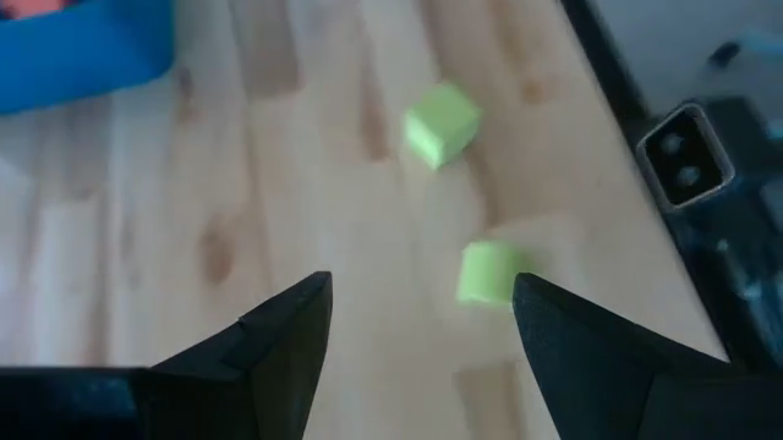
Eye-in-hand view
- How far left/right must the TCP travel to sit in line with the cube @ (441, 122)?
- right: 0.6 inches
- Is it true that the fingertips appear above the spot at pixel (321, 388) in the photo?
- yes
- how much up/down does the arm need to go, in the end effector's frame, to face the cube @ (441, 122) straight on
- up: 1.3 inches
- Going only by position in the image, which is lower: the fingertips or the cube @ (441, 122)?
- the fingertips
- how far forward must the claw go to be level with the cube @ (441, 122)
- 4.9 inches
